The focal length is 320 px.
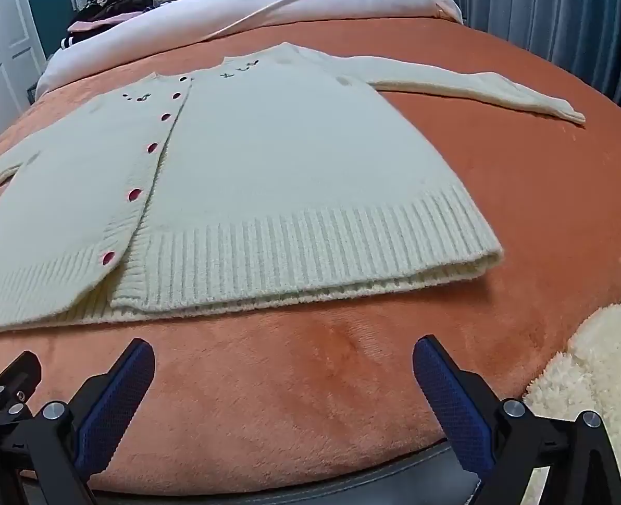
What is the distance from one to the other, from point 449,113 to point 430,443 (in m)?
0.356

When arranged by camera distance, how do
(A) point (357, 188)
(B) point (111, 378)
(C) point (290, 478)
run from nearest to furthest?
(B) point (111, 378) → (C) point (290, 478) → (A) point (357, 188)

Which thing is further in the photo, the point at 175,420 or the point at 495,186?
the point at 495,186

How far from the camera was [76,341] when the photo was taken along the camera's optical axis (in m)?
0.156

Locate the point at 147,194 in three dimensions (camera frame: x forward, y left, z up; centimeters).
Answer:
(21.8, 12.2, 4.4)

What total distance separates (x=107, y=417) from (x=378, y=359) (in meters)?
0.123

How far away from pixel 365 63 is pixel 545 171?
0.287 metres

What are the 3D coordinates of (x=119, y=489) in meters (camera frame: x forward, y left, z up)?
(0.103, 0.089, -0.115)

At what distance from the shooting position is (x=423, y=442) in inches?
4.82

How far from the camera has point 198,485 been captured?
0.110 metres

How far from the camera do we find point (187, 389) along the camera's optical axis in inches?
5.60

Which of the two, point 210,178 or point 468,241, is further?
point 210,178

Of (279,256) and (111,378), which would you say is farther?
(279,256)

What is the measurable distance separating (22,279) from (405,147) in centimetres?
30.7

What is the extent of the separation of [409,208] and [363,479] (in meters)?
0.147

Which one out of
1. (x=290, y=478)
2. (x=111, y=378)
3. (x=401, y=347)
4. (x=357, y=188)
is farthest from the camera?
(x=357, y=188)

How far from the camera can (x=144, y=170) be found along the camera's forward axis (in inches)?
9.62

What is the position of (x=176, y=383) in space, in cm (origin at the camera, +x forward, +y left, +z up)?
(14.4, 6.7, -6.7)

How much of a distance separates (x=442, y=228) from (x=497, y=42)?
1108 millimetres

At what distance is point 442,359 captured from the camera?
0.094m

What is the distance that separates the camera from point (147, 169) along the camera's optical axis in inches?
9.66

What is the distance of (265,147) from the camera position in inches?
9.93

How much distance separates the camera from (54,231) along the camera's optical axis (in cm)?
20.3
